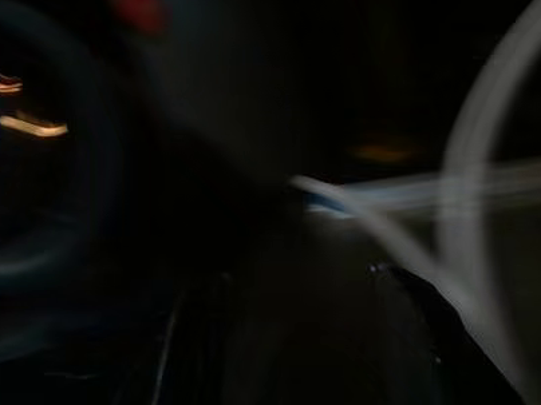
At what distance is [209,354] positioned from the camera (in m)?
0.079

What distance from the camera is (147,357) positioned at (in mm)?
80

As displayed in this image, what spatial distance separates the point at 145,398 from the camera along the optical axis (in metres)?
0.071

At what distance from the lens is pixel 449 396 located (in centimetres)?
7.2
